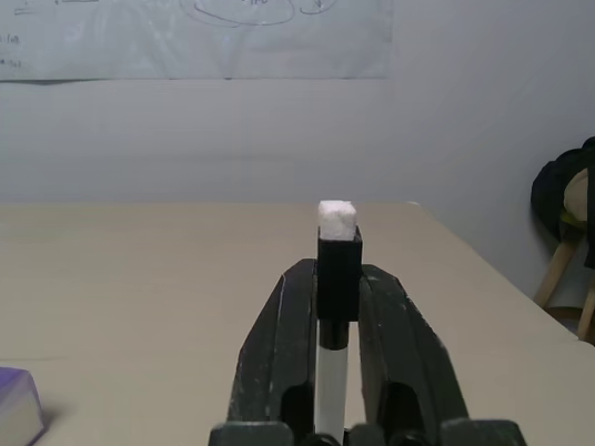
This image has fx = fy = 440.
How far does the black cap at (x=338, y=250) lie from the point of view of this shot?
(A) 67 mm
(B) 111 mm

B

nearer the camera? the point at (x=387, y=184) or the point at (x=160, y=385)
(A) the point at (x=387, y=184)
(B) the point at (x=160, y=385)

B

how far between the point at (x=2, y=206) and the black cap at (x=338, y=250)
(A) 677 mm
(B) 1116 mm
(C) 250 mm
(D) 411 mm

B

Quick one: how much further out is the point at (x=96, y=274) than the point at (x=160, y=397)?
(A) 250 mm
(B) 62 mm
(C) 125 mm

A

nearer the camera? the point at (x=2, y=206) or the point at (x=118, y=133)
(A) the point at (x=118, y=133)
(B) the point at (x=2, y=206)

B

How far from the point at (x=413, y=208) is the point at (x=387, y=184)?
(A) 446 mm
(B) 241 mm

A

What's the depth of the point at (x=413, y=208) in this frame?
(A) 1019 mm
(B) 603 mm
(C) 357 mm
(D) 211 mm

A

